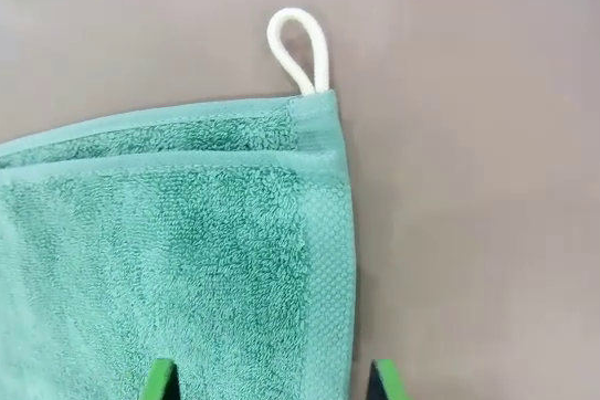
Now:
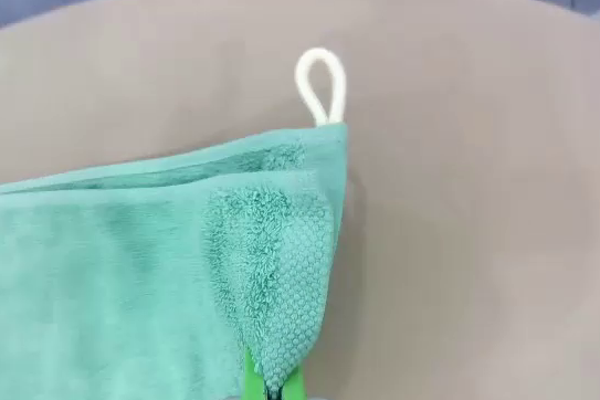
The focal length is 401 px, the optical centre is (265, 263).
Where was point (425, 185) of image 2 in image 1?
[591, 168]
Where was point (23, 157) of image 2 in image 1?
[34, 104]
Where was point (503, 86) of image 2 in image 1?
out of view
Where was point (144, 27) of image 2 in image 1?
out of view
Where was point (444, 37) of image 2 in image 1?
out of view
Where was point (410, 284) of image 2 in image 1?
[557, 297]
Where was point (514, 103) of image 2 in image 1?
out of view
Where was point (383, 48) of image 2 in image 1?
out of view
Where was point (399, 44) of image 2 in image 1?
out of view
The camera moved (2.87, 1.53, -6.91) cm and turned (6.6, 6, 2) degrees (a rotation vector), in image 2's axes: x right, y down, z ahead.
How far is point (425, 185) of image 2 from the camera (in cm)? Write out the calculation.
Match in image 1: (591, 168)
Lens distortion: too large to triangulate
Depth by eye ≈ 20.6 cm
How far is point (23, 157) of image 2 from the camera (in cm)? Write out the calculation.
Match in image 1: (34, 104)
Lens distortion: too large to triangulate
Depth by eye ≈ 22.5 cm
